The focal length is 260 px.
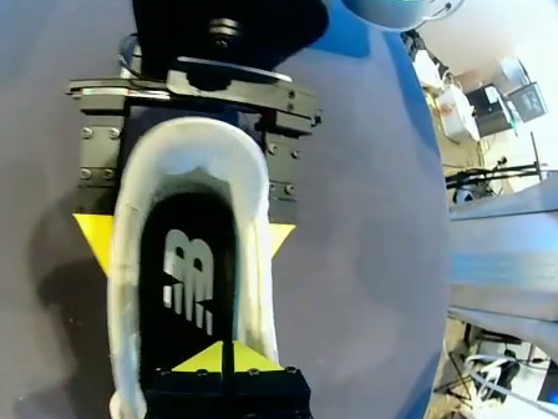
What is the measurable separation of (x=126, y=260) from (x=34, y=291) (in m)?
0.123

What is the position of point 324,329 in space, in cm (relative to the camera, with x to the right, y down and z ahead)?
(4.3, 10.2, 20.9)

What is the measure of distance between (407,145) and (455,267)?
434 mm

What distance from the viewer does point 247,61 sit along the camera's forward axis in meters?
0.110

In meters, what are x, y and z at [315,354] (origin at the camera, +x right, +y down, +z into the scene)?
(0.036, 0.123, 0.203)

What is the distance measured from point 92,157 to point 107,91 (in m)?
0.033

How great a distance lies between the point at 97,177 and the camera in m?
0.101

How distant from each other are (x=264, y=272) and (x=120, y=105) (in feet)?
0.331

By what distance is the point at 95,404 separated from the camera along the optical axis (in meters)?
0.121

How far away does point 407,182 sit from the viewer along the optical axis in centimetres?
28.1

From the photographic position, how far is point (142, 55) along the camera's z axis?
98 millimetres

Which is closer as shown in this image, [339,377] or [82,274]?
[82,274]

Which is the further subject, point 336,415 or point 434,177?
point 434,177

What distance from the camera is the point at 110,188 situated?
0.104 metres

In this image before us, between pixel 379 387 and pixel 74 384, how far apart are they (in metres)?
0.301

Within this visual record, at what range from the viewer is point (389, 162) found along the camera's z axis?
27.1cm

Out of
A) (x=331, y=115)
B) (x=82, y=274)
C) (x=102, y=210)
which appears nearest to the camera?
(x=102, y=210)

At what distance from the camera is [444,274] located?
299 mm

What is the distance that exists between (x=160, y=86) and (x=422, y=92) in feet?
1.282

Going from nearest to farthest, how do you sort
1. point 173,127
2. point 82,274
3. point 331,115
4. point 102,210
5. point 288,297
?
point 173,127
point 102,210
point 82,274
point 288,297
point 331,115

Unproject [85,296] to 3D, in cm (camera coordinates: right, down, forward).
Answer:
(-13.0, 5.7, 13.7)

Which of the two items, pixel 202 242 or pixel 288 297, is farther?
pixel 288 297

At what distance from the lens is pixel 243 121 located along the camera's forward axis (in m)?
0.207
